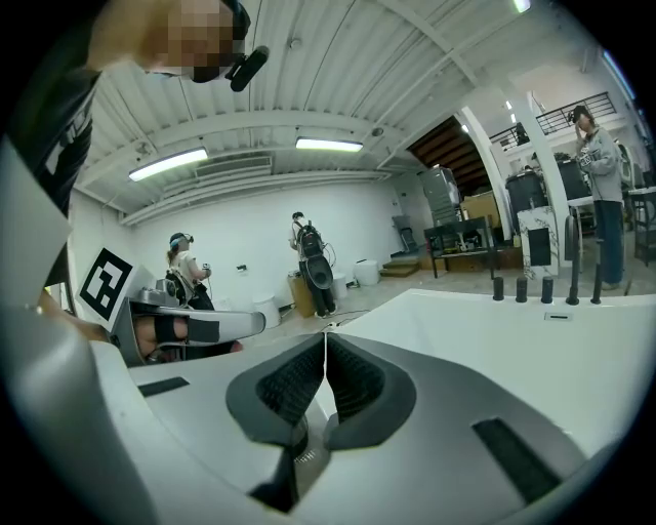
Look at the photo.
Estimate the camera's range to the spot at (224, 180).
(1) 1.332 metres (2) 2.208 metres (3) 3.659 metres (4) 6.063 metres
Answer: (2)
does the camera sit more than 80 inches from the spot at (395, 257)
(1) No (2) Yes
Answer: (2)
